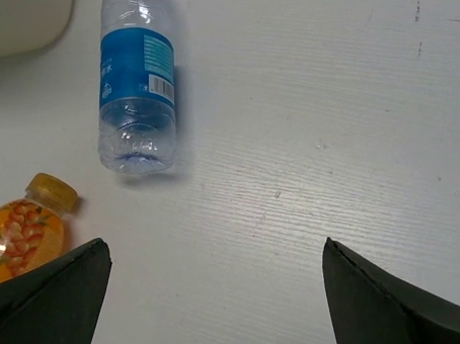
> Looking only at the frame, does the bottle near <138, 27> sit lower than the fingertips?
No
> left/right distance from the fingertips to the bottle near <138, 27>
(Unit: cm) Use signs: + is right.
-7.3
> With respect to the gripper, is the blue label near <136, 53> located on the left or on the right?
left
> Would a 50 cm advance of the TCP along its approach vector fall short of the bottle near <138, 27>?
No
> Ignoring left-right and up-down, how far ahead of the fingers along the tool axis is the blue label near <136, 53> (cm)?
21.3
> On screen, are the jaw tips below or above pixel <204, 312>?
Above
